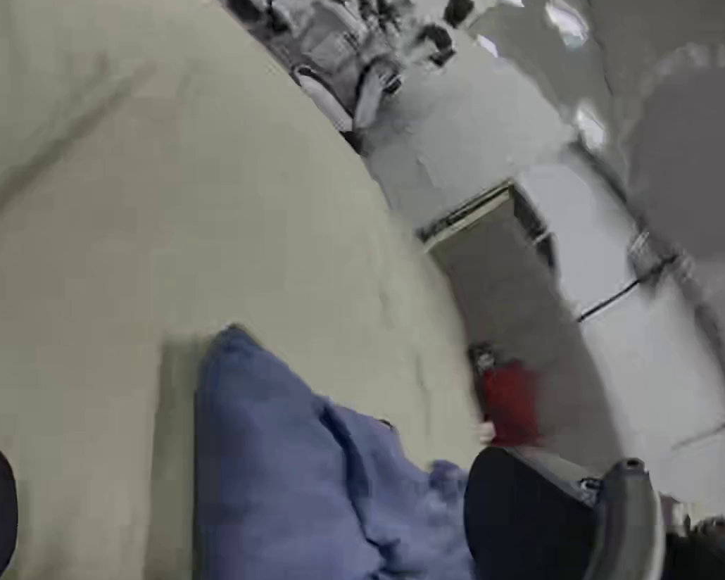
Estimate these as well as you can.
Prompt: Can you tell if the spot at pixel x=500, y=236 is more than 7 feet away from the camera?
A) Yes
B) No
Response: B)

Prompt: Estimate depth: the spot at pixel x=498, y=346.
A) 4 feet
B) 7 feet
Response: A)

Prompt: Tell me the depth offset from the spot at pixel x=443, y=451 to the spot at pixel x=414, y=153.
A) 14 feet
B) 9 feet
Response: B)

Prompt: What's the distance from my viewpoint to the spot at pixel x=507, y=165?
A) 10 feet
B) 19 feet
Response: A)

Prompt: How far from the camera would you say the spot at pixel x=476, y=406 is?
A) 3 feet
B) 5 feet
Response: A)

